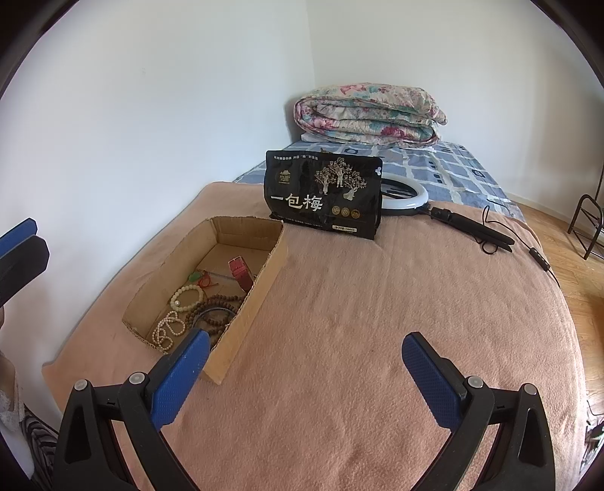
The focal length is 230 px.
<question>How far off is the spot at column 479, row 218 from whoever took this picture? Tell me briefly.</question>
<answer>Close to 44 cm.</answer>
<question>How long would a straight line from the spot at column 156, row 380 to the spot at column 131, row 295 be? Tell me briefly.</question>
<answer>Approximately 42 cm.</answer>
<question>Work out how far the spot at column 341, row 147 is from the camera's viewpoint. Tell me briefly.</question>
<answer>Estimated at 98 cm.</answer>
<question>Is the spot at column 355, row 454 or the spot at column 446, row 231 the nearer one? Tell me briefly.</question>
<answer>The spot at column 355, row 454, it seems.</answer>
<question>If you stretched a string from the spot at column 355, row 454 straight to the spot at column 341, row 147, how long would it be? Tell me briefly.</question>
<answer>Around 109 cm.</answer>
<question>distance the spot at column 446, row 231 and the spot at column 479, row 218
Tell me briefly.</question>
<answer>roughly 13 cm</answer>
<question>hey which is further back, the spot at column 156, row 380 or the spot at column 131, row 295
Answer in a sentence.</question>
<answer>It's the spot at column 131, row 295.</answer>
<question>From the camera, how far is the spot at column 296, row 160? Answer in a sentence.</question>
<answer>I'd estimate 42 cm.</answer>
